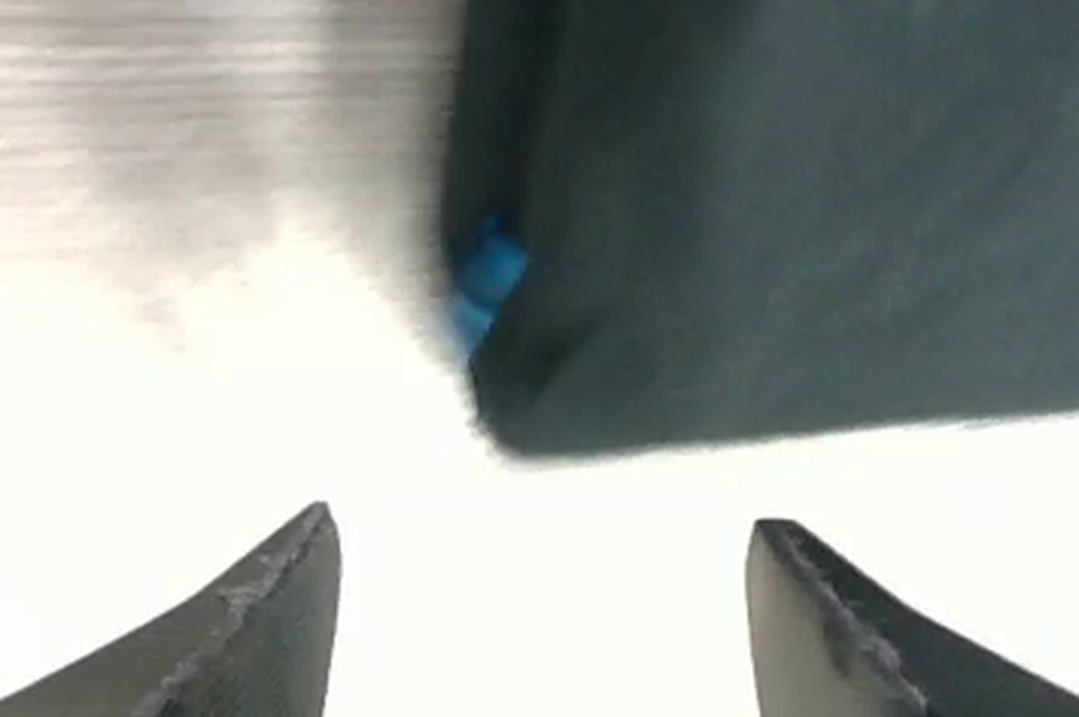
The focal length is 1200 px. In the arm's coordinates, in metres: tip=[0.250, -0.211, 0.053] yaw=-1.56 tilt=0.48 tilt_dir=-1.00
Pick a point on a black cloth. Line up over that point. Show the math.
Black cloth: pixel (983, 34)
Going straight down, the gripper lands at: (439, 358)
Error right in the image ≈ 0.071 m
Error up in the image ≈ 0.048 m
Image right, in the arm's axes = (cos(yaw), sin(yaw)) = (cos(-1.56), sin(-1.56)) = (0.011, -1.000)
Image up, in the arm's axes = (-sin(yaw), cos(yaw)) = (1.000, 0.011)
Move = error right × image right + error up × image up = 0.071 × (0.011, -1.000) + 0.048 × (1.000, 0.011) = (0.049, -0.070) m
New position = tip + move = (0.250, -0.211) + (0.049, -0.070) = (0.299, -0.281) m
Length of the move = √(0.049² + (-0.070)²) = 0.085 m
Lined up already (within 0.02 m)? 0.085 ≥ 0.02, so no
